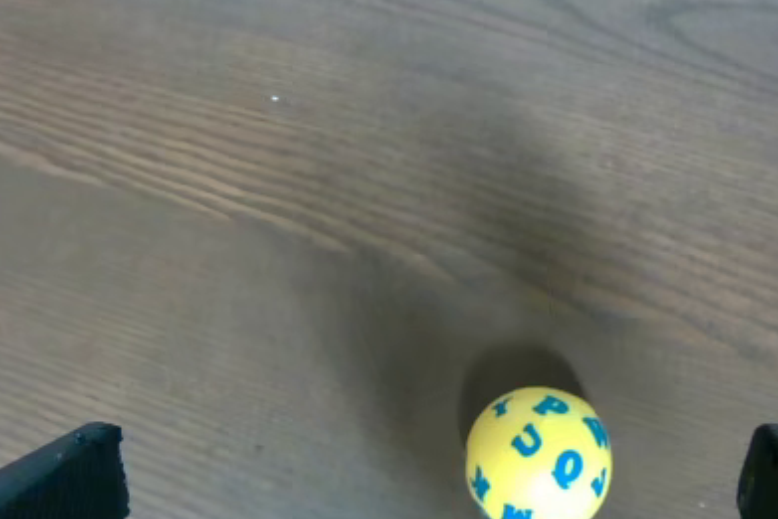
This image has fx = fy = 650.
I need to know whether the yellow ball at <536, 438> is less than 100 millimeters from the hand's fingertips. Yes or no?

no

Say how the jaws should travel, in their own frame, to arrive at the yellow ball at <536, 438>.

right by 47 millimeters, down by 123 millimeters and forward by 133 millimeters

